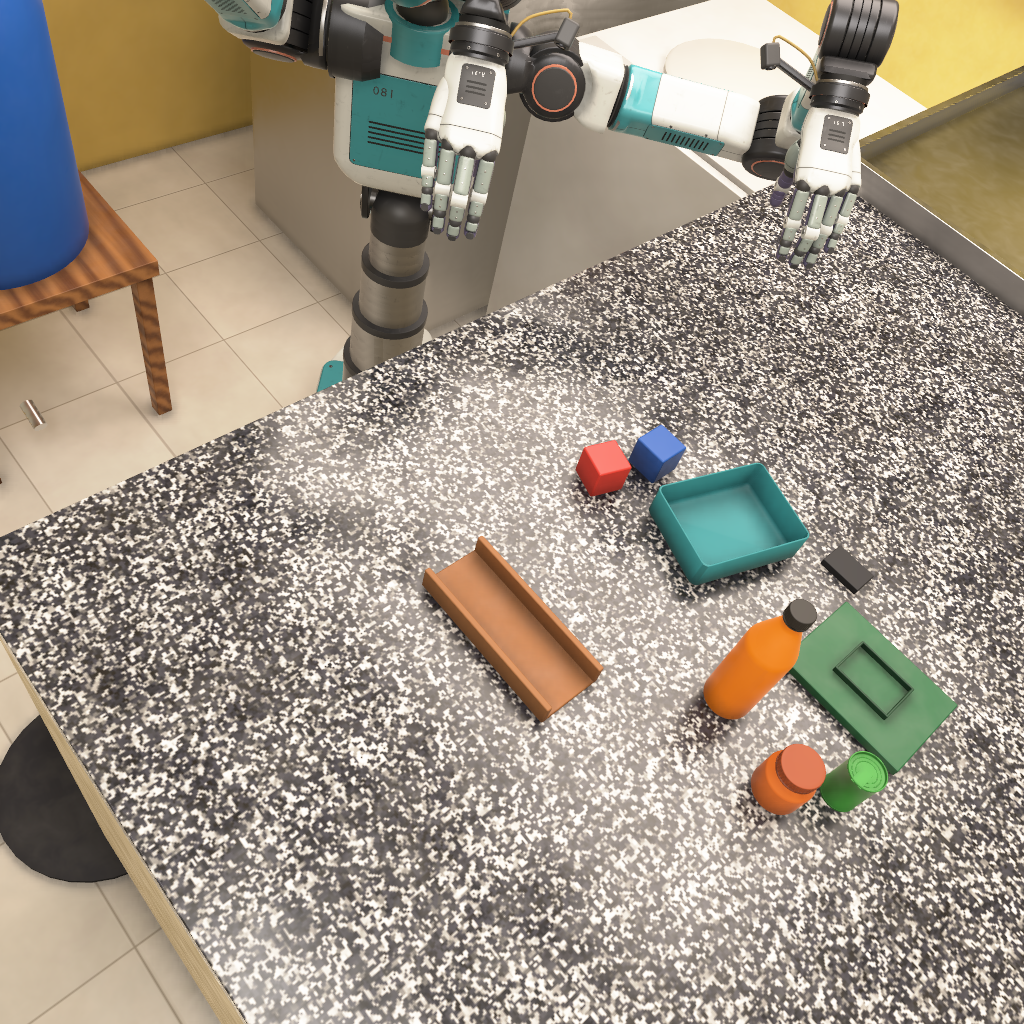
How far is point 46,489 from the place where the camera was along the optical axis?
83.92 inches

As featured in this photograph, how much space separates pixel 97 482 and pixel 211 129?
4.603 feet

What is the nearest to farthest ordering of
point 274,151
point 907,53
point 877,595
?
point 877,595
point 274,151
point 907,53

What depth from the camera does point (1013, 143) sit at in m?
2.05

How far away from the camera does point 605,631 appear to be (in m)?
1.13

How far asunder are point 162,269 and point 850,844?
232.4cm

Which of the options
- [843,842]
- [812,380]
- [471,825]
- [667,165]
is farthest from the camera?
[667,165]

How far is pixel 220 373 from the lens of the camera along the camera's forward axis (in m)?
2.43

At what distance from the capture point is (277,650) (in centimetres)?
103.4

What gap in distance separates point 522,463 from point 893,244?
37.46 inches

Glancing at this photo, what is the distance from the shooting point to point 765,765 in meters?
1.02

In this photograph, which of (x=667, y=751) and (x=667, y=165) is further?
(x=667, y=165)

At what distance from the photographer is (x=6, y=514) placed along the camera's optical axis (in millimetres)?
2076

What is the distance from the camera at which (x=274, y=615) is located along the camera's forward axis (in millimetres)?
1058

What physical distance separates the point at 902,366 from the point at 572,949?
1.08m

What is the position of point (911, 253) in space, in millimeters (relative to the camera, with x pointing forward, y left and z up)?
(1731, -743, 481)

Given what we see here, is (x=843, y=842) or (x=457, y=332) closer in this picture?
(x=843, y=842)

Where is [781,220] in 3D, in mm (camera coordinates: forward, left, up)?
(1712, -496, 536)

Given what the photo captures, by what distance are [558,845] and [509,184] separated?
1.89 metres

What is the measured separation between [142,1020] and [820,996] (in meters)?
1.20

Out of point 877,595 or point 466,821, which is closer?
point 466,821

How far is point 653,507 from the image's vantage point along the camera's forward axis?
123.3 centimetres

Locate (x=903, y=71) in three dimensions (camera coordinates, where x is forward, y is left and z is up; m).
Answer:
(3.946, -1.661, 1.869)
